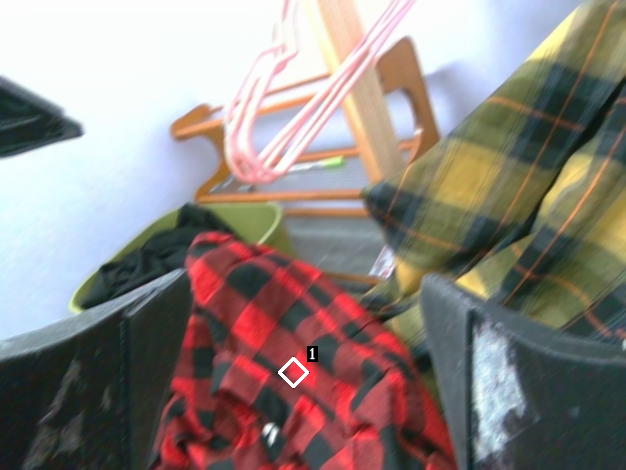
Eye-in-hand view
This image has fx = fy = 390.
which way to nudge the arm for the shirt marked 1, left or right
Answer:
To reach the shirt marked 1, the hand has to go left.
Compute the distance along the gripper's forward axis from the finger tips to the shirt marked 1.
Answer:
The axial distance from the jaws to the shirt marked 1 is 6.3 cm.
